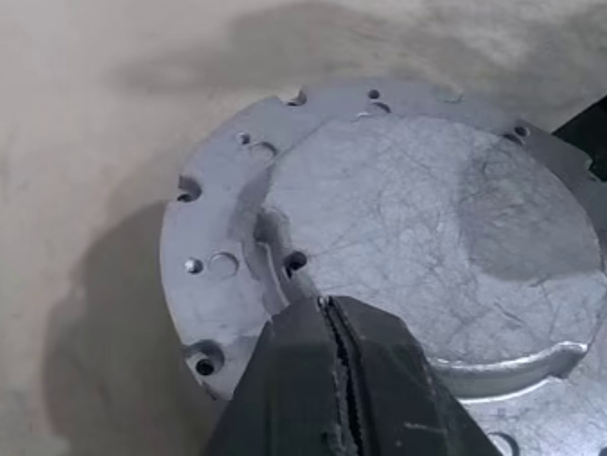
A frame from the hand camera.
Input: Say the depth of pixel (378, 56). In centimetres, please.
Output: 22.4 centimetres
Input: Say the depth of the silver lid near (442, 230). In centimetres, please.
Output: 12.5 centimetres
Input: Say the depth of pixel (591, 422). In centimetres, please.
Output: 11.2 centimetres
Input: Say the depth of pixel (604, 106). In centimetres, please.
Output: 16.6 centimetres
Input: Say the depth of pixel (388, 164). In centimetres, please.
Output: 13.2 centimetres
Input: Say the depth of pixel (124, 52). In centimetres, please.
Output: 20.8 centimetres
